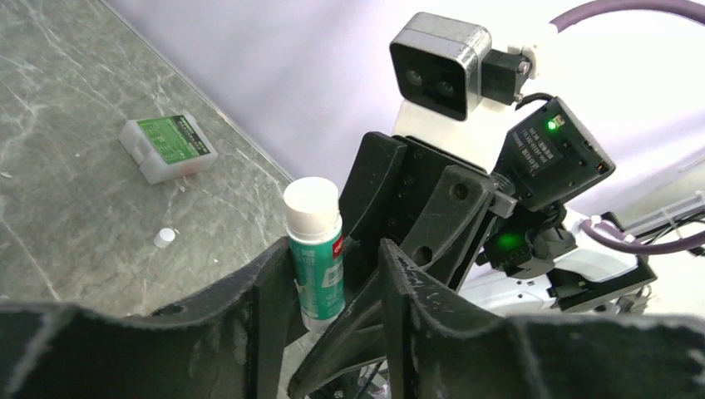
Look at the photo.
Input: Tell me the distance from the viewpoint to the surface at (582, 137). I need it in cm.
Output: 20.5
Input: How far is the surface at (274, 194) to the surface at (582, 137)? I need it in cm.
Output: 55.1
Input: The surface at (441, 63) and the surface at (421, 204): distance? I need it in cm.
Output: 6.8
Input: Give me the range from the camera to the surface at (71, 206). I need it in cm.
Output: 42.2
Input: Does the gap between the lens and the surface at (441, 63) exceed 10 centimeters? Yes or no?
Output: yes
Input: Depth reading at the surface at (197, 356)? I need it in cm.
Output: 5.3
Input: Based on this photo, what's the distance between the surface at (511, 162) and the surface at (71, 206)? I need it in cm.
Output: 47.7
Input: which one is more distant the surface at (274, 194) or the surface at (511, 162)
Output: surface at (274, 194)
